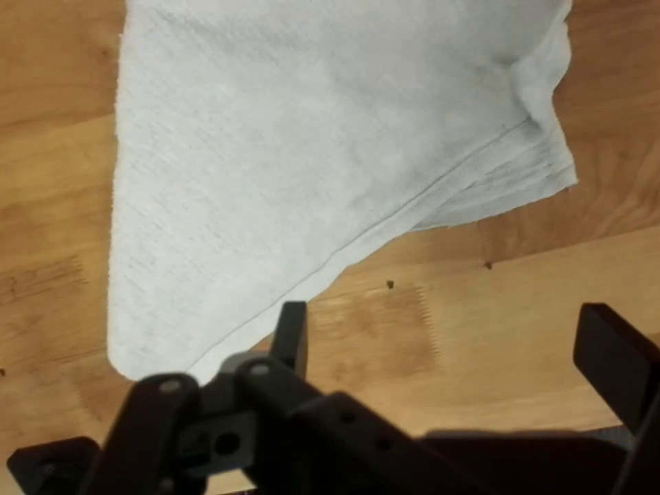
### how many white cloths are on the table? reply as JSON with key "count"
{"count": 1}

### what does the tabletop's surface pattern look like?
It has a brown wood grain with visible joins between the boards and a few small dark spots.

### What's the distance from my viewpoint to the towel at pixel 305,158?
30.6 centimetres.

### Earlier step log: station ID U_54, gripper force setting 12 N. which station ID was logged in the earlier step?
U_54

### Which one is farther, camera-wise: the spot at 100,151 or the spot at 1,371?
The spot at 1,371.

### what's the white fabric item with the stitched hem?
a towel or cloth

